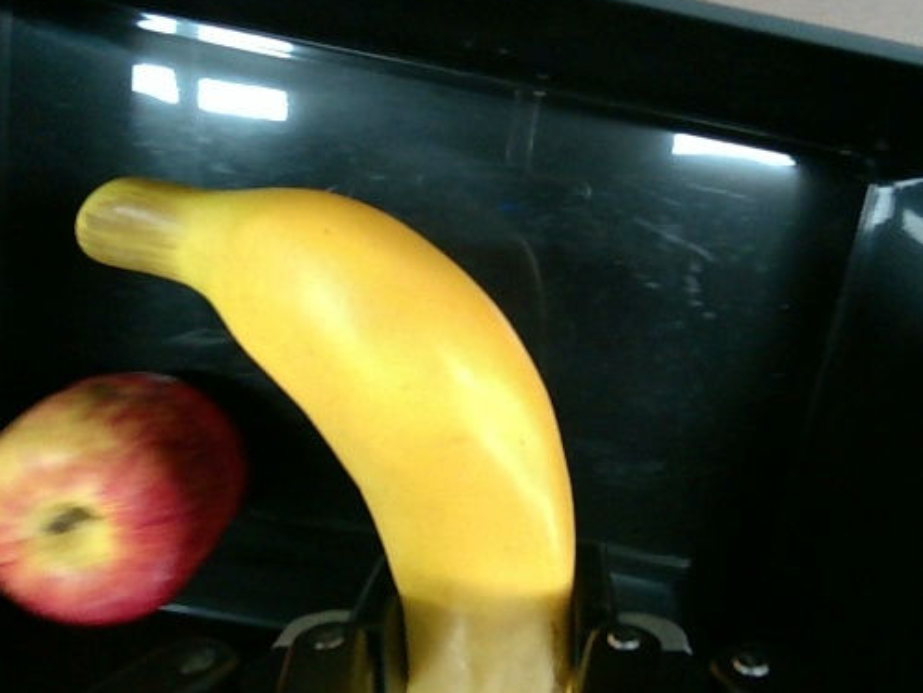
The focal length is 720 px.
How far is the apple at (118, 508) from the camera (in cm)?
20.6
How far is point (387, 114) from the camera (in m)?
0.240
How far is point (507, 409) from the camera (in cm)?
12.8
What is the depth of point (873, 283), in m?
0.246
